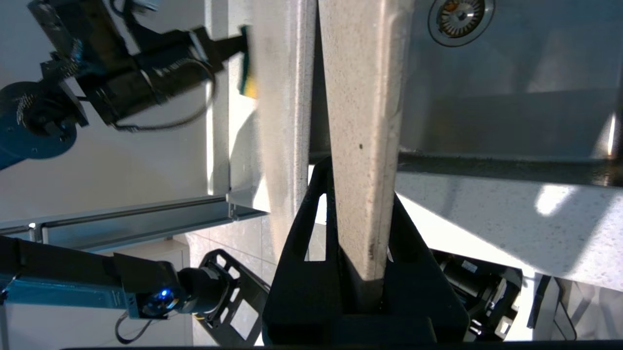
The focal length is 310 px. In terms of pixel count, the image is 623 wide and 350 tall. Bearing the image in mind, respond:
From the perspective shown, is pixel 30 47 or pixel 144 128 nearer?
pixel 30 47

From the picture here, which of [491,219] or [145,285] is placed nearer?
[491,219]

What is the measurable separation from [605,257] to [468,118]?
29.6 cm

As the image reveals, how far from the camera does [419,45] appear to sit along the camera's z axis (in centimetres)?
60.4

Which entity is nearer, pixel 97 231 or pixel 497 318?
pixel 97 231

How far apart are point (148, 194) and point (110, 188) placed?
0.223 feet

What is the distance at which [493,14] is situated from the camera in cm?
51.8

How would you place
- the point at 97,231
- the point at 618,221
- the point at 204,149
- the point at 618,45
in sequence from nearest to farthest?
the point at 618,221 → the point at 618,45 → the point at 97,231 → the point at 204,149

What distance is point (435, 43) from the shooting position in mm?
583

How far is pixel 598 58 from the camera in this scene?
0.43 meters

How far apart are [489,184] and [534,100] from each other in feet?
0.68

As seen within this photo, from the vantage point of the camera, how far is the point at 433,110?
586mm

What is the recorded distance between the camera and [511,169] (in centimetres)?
42.0

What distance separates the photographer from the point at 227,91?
0.75 metres

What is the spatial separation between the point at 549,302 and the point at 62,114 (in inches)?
43.89

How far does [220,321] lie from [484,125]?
62.7 centimetres

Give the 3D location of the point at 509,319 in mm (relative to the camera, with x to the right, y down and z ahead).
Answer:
(595, 429, 918)

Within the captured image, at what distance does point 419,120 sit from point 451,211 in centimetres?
25.2

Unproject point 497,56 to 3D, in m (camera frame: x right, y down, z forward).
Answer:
(0.312, -0.200, 0.515)

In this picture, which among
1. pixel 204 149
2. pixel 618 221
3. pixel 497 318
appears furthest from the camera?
pixel 497 318

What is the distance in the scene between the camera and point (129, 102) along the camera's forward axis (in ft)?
1.13

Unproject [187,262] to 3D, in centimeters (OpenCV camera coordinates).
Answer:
(-94.1, 66.0, 238.4)

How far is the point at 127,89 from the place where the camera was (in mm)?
340
